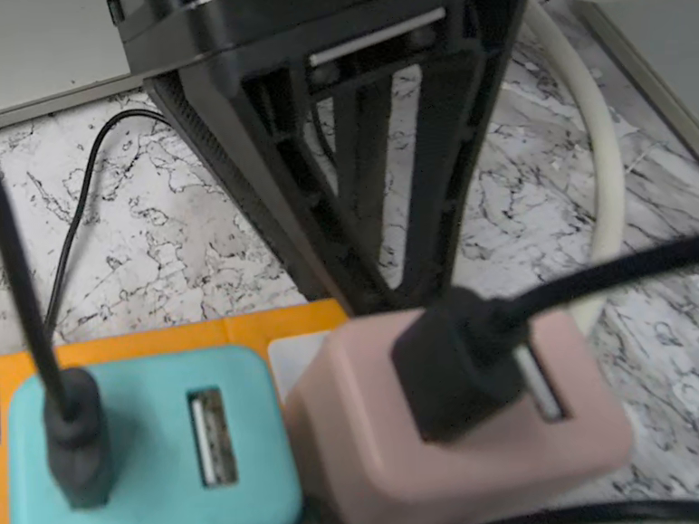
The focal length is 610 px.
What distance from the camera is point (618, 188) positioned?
0.239 meters

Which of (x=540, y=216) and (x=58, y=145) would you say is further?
(x=540, y=216)

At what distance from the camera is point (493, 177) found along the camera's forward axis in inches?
9.39

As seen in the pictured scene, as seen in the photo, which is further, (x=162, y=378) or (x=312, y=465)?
(x=312, y=465)

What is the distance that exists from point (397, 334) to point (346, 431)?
16 millimetres

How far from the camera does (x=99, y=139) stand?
7.39 inches

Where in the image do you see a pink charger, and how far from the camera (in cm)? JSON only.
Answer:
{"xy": [512, 472], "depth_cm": 10.0}

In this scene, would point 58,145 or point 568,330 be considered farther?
point 58,145

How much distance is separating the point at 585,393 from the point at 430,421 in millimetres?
27

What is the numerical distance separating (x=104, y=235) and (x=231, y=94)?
0.309 feet

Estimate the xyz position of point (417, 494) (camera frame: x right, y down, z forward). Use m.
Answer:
(0.008, 0.029, 0.095)

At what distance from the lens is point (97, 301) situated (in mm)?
171

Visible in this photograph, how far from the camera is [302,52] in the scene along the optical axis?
4.30 inches

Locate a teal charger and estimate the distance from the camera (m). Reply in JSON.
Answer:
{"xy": [173, 472], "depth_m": 0.084}

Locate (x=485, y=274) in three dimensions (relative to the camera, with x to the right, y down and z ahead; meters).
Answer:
(0.038, 0.002, 0.217)

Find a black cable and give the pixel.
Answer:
(80,443)

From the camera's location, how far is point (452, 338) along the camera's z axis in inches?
3.46

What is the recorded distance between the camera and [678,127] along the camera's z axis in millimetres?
262

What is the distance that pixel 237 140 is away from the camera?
0.384 feet

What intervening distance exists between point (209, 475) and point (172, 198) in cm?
12.4
